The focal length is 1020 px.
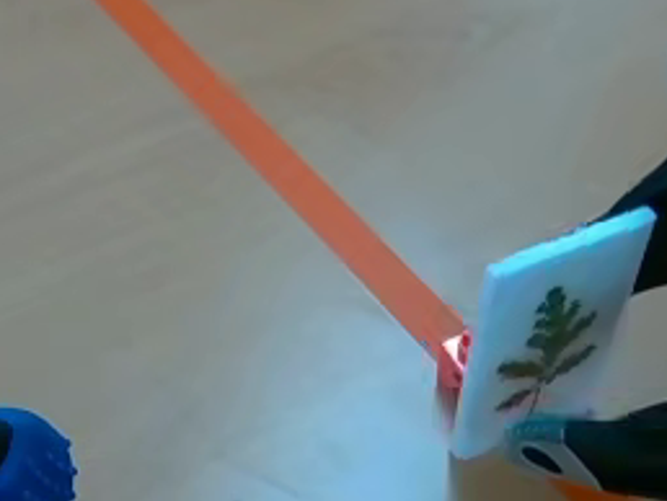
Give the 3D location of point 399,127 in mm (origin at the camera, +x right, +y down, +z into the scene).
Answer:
(30, -53, 465)

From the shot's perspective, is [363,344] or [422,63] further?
[422,63]

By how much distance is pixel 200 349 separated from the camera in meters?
0.376

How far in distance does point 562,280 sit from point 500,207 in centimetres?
15.4

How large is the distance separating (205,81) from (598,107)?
0.180 meters

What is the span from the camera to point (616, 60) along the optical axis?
501mm

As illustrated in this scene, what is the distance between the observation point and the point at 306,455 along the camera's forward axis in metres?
0.344

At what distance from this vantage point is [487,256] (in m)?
0.410

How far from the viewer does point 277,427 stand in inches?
13.86

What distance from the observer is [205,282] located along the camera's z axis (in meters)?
0.399

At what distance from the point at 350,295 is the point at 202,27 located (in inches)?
7.30

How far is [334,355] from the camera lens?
374 mm

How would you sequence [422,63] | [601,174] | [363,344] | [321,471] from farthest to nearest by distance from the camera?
[422,63]
[601,174]
[363,344]
[321,471]

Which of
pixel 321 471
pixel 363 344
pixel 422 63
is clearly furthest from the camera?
pixel 422 63

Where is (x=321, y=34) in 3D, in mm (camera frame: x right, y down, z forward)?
(-5, -102, 512)

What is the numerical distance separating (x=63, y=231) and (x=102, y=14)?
14.7 cm

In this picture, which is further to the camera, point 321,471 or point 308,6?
point 308,6

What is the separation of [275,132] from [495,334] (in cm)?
20.6

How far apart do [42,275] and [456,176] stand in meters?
0.174

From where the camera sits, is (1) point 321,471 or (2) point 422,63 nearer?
(1) point 321,471

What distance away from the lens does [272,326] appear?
1.261ft

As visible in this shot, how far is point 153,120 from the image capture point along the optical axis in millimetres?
465

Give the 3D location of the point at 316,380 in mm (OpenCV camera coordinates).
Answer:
(-6, 47, 367)
